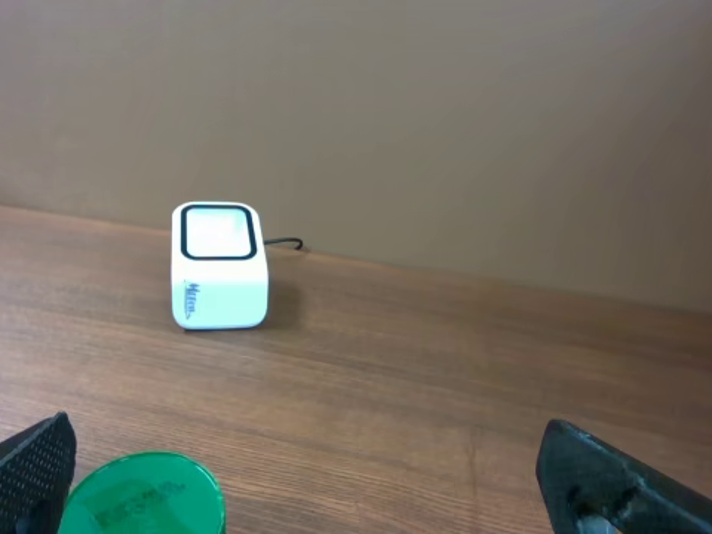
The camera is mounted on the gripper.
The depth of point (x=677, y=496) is 6.9 cm.
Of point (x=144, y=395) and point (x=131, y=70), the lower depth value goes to point (x=144, y=395).
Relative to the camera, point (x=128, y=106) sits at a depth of 57.9 cm.
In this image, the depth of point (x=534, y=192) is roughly 58.6 cm.
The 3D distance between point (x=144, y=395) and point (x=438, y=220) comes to 39.8 cm.
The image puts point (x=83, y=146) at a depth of 60.7 cm.
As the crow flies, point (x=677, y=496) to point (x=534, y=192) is 55.5 cm.
